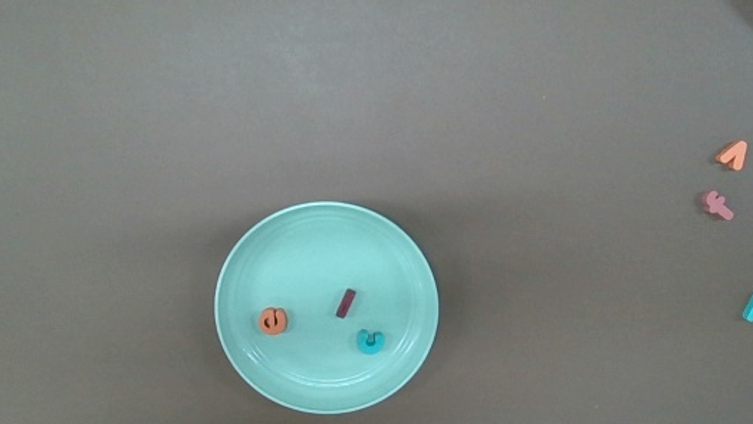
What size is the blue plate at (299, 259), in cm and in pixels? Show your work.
Physical span ≈ 19.7 cm
Edge pixels: (214, 308), (437, 308)
Span in pixels = 437 - 214 = 223 px
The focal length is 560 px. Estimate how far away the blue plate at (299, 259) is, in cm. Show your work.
Distance = focal length * physical span / span in pixels = 560 * 19.7 / 223 = 49.5 cm
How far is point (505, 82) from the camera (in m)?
0.475
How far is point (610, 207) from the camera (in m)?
0.503
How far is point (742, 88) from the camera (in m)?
0.481
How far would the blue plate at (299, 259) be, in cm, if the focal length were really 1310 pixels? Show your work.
Distance = focal length * physical span / span in pixels = 1310 * 19.7 / 223 = 115.7 cm
